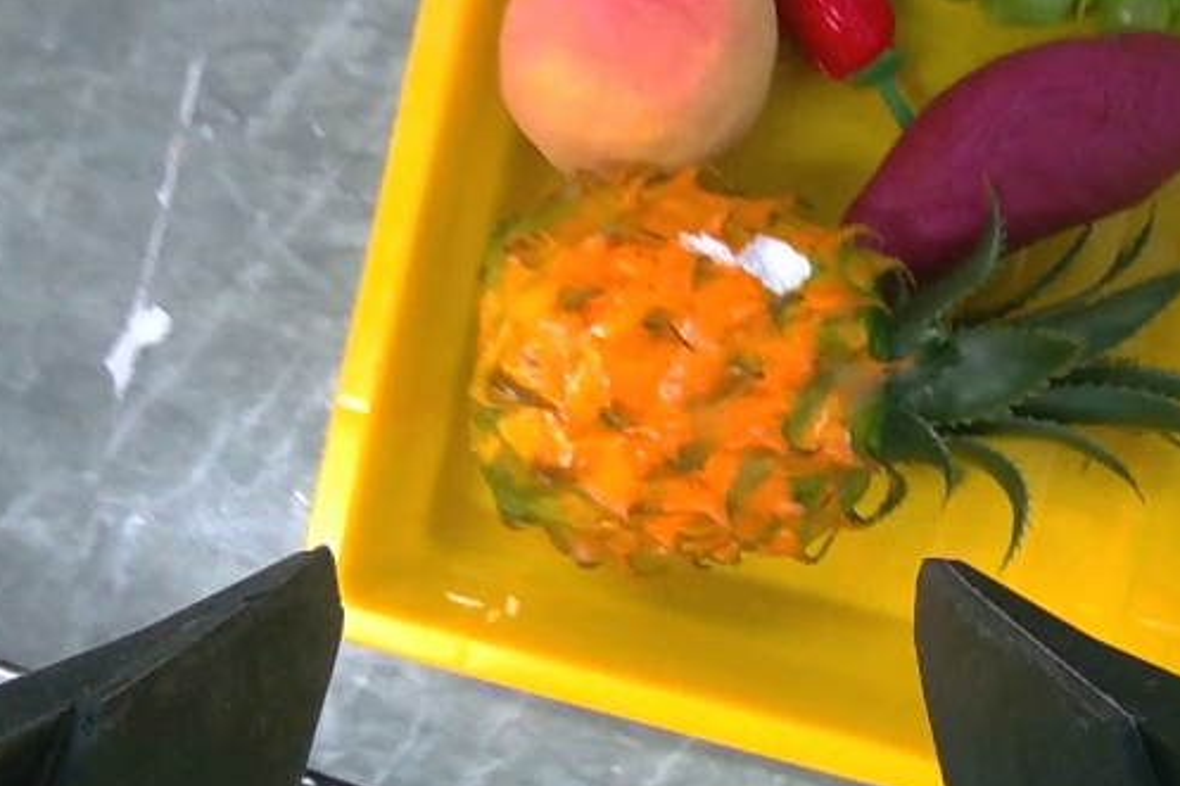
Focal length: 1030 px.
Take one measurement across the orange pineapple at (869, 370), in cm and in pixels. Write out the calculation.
True span ≈ 17.6 cm
Endpoints: (473, 370), (1171, 370)
Apparent span = 1171 - 473 = 698 px
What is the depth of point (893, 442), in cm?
25.4
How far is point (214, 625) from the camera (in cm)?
11.1
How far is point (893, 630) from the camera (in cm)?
32.4
